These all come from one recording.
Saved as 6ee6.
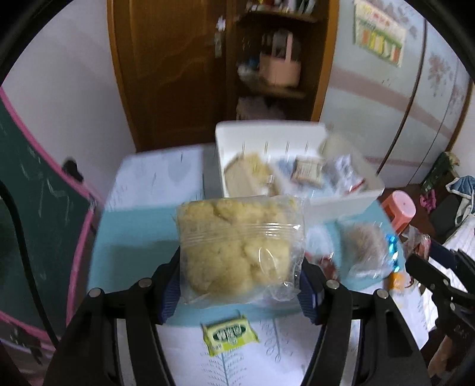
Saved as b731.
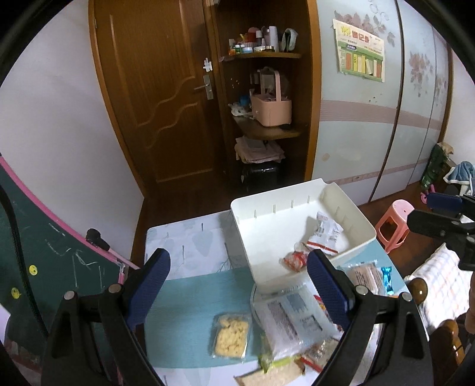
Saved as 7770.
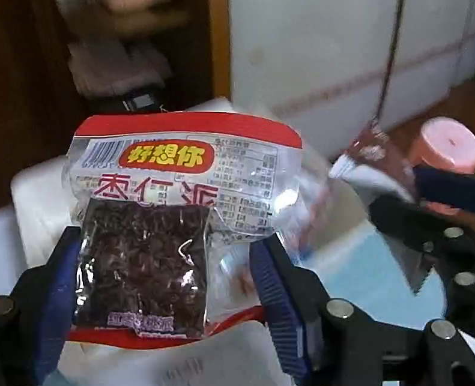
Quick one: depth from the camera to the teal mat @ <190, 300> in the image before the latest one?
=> The teal mat @ <190, 300> in the image before the latest one is at a depth of 0.369 metres.
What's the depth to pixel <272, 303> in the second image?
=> Pixel <272, 303> in the second image has a depth from the camera of 0.324 metres.
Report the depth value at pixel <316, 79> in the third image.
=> Pixel <316, 79> in the third image lies at roughly 1.132 metres from the camera.
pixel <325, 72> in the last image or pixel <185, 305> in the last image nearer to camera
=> Of pixel <325, 72> in the last image and pixel <185, 305> in the last image, the lower depth value goes to pixel <185, 305> in the last image.
